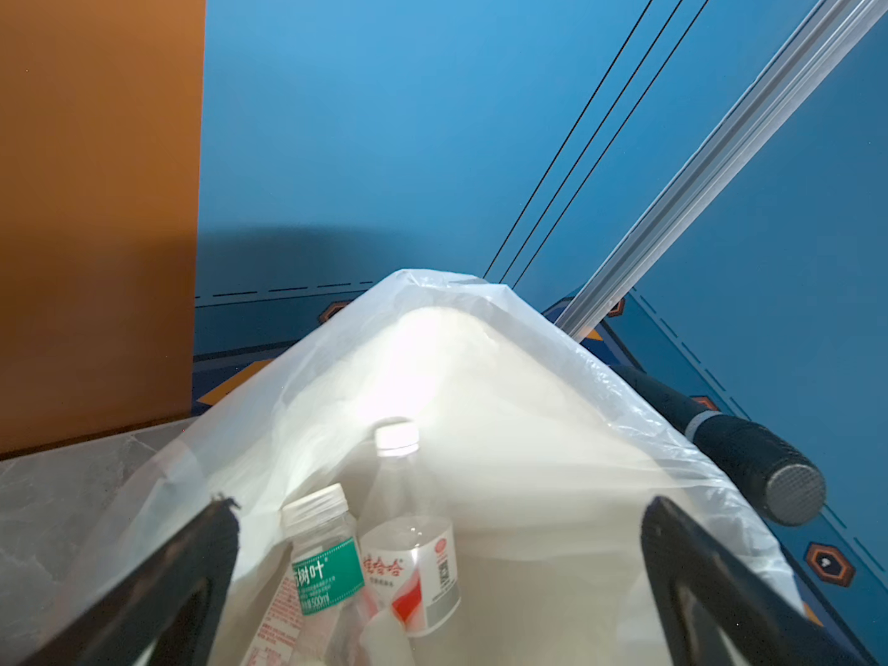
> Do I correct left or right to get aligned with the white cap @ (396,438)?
Left
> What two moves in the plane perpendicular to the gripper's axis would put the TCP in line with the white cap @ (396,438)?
0.9 in left; 3.7 in down
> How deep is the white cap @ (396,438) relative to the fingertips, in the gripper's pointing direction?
Roughly 4.6 in
